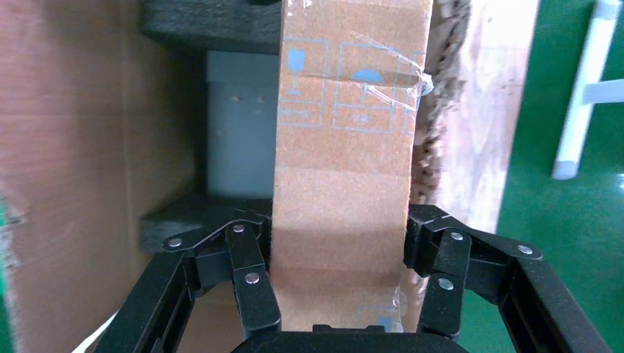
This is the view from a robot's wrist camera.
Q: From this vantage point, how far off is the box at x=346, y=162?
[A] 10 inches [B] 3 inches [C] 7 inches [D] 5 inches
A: D
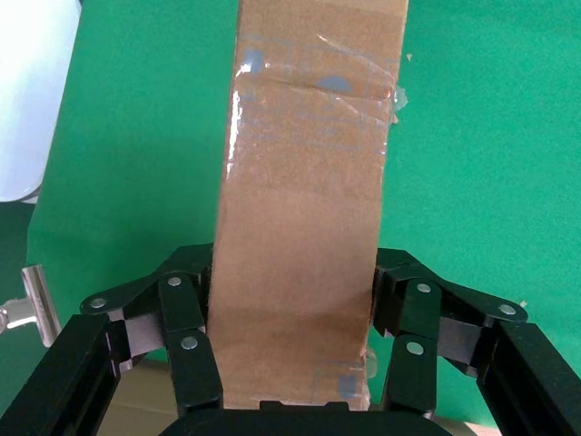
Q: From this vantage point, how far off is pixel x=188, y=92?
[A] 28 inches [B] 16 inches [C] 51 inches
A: B
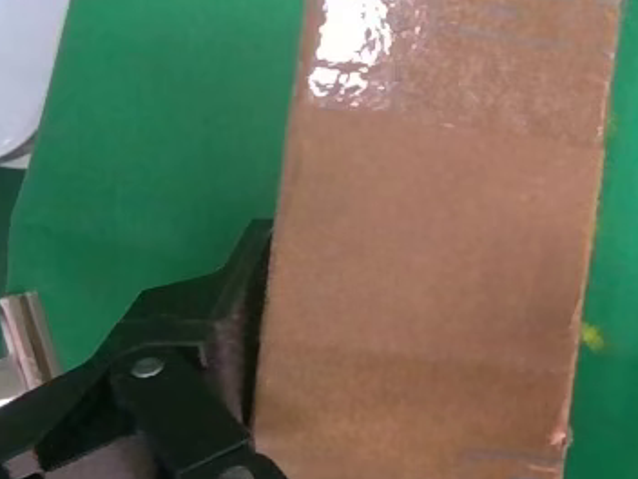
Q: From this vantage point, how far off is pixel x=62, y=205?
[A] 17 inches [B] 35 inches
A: A
